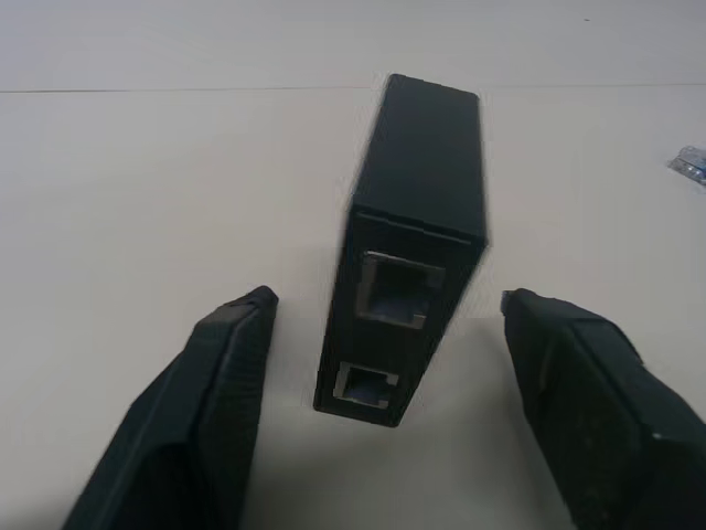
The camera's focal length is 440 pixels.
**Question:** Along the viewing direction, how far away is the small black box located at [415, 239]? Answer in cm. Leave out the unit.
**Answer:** 6.1

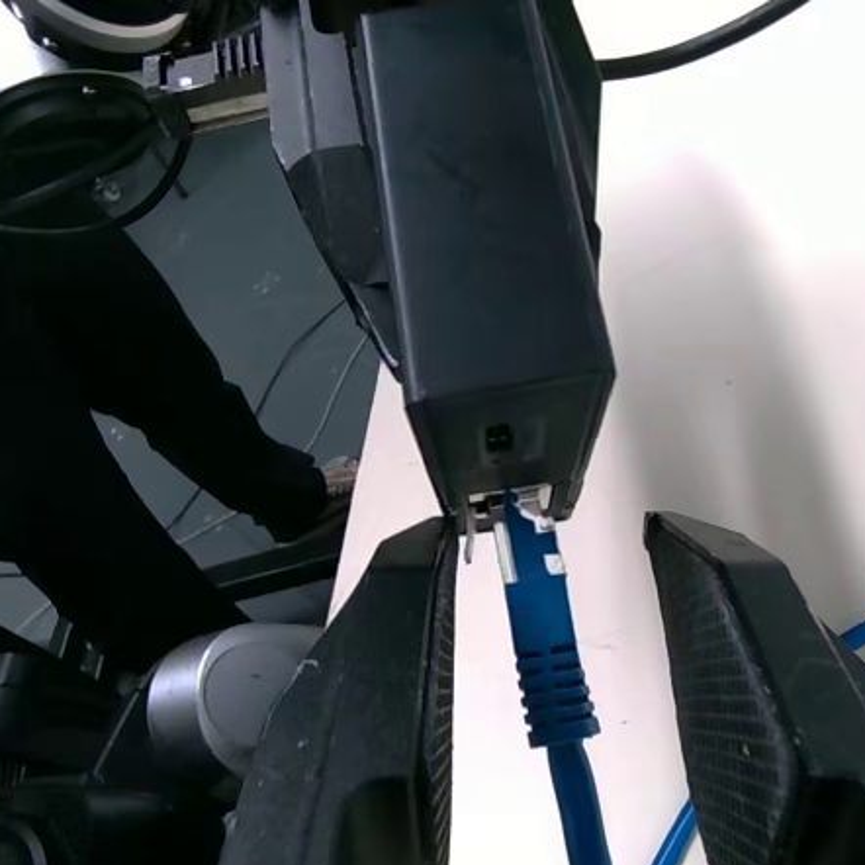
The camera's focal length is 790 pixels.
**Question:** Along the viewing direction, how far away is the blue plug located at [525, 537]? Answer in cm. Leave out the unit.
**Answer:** 10.7

